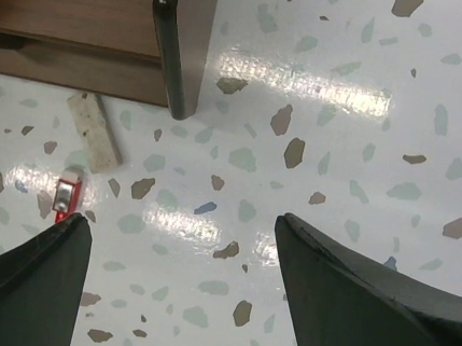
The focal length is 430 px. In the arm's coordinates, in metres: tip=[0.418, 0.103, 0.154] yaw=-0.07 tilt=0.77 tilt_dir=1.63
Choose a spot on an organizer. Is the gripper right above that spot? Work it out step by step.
Organizer: at (85, 7)
Going straight down, the gripper lands at: (210, 172)
Offset right in the image: about -0.051 m
Offset up in the image: about 0.087 m
Image right, in the arm's axes = (cos(yaw), sin(yaw)) = (cos(-0.07), sin(-0.07)) = (0.998, -0.070)
Image up, in the arm's axes = (-sin(yaw), cos(yaw)) = (0.070, 0.998)
Move = offset right * image right + offset up * image up = -0.051 * (0.998, -0.070) + 0.087 * (0.070, 0.998) = (-0.045, 0.090) m
Goal = tip + move = (0.418, 0.103) + (-0.045, 0.090) = (0.373, 0.193) m
Distance to move = sqrt((-0.045)^2 + 0.090^2) = 0.101 m
Lined up (within 0.02 m)? 0.101 >= 0.02, so no
